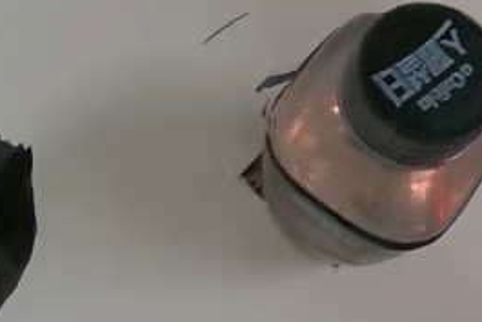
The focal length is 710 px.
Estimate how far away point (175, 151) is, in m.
0.324
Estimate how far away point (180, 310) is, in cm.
30.3
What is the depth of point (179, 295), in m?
0.305
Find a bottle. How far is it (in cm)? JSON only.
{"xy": [384, 131], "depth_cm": 17.0}
